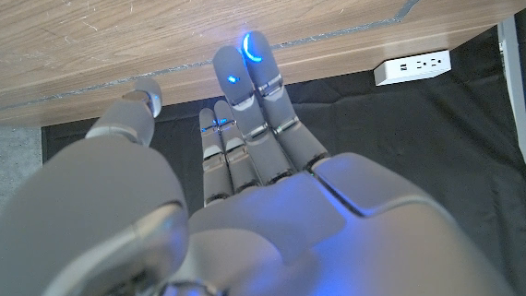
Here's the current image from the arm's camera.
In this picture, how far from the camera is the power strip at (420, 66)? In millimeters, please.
Depth: 496 millimeters.
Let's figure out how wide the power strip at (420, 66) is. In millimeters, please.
55 millimeters wide.
